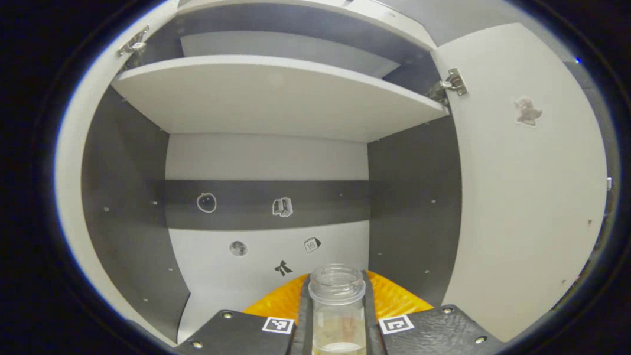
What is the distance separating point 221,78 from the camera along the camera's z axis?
0.571ft

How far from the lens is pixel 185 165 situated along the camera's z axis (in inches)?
13.24

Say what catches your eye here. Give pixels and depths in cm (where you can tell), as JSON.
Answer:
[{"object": "shelf", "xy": [275, 95], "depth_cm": 23.4}, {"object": "bottle", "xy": [337, 318]}, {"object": "metal hinge", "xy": [451, 85], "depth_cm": 22.0}, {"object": "cabinet", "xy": [122, 210]}]

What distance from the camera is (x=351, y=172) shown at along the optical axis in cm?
46.8

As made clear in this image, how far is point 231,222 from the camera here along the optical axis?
362 millimetres

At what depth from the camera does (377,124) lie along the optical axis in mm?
346

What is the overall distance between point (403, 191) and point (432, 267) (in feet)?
0.63

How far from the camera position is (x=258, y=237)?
377 mm

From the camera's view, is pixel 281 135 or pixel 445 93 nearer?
pixel 445 93

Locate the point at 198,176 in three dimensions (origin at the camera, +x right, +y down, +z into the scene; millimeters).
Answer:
(-250, -2, 346)

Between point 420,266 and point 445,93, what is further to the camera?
point 420,266

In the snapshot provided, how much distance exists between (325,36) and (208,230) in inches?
19.48

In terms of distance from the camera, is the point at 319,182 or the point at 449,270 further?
the point at 319,182

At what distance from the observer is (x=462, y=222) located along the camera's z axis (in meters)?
0.22

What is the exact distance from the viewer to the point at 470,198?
0.698ft

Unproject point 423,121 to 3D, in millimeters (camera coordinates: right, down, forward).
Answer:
(204, -123, 303)

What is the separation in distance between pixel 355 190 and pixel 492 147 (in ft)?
1.10

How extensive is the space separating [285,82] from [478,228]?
0.35 metres
